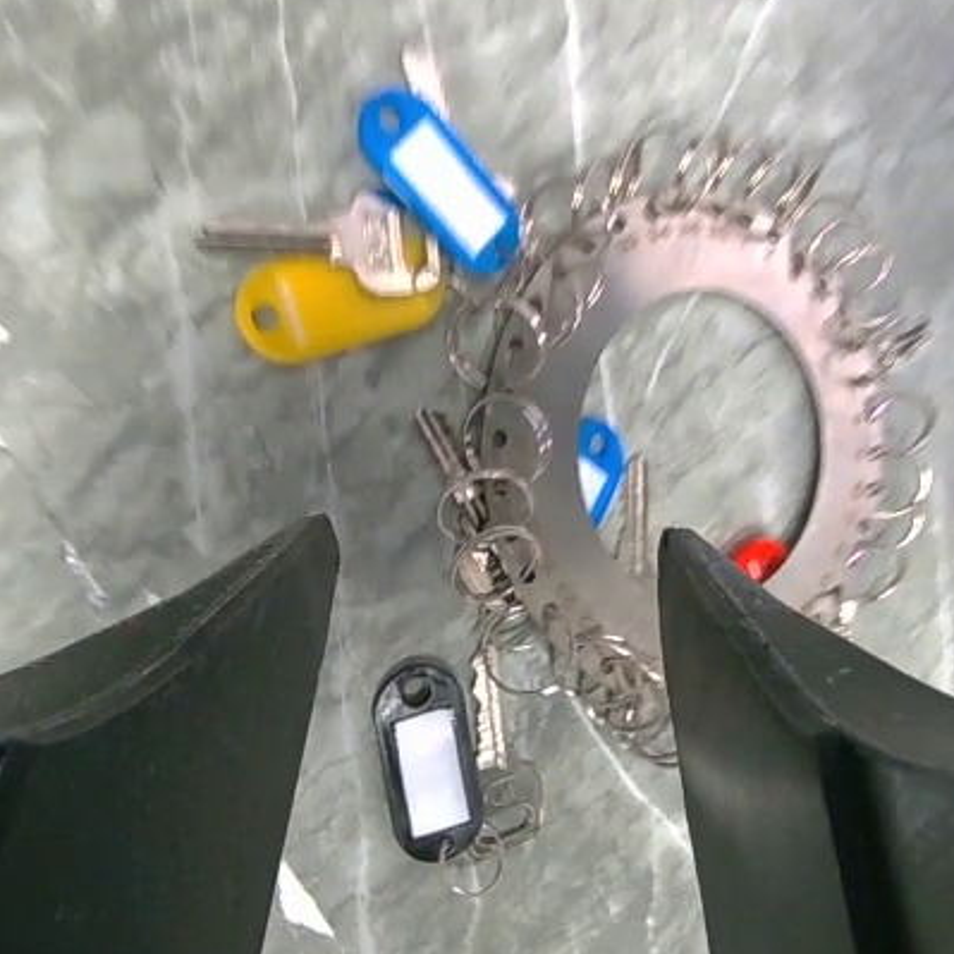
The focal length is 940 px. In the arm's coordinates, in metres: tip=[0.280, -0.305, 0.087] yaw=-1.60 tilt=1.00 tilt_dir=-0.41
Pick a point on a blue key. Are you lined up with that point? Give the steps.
Blue key: pixel (414, 149)
Spot straight below the gripper: (343, 513)
Offset right in the image ≈ 0.013 m
Offset up in the image ≈ 0.082 m
Image right, in the arm's axes = (cos(yaw), sin(yaw)) = (cos(-1.60), sin(-1.60)) = (-0.029, -1.000)
Image up, in the arm's axes = (-sin(yaw), cos(yaw)) = (1.000, -0.029)
Move = offset right × image right + offset up × image up = 0.013 × (-0.029, -1.000) + 0.082 × (1.000, -0.029) = (0.082, -0.015) m
Goal = tip + move = (0.280, -0.305) + (0.082, -0.015) = (0.362, -0.320) m
Distance to move = √(0.082² + (-0.015)²) = 0.083 m
Lined up (within 0.02 m)? 0.083 ≥ 0.02, so no
